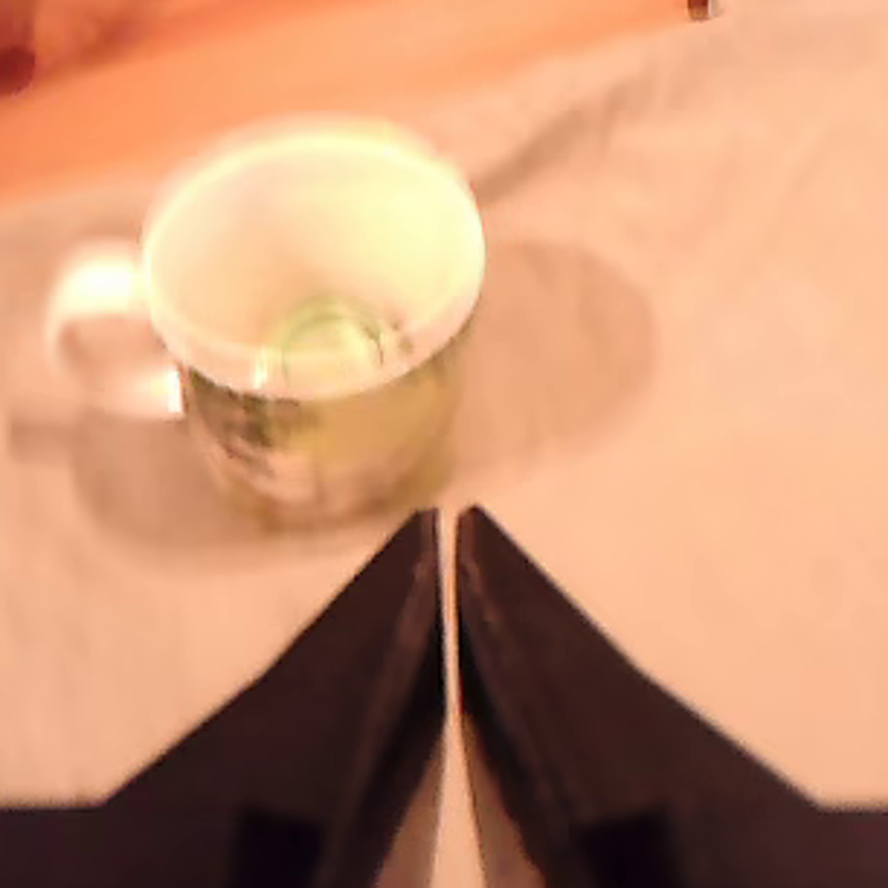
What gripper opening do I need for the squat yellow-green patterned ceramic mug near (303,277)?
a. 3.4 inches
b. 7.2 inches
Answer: a.
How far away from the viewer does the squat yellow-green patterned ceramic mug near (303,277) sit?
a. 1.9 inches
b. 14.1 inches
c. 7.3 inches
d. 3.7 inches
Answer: b.
